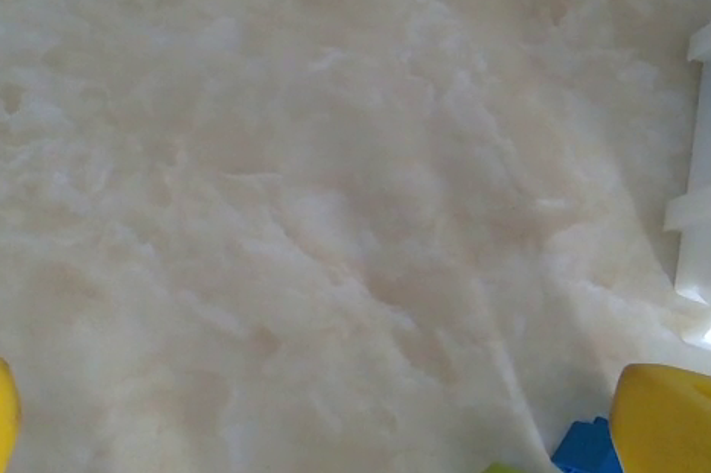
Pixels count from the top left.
1. Hit the blue lego at [585, 457] sideways toward the farthest side edge of the frame. Which way is that, left or right?
left
2. If you were aiming the camera, would you swing it left or right to put the blue lego at [585, 457] dead centre?
right
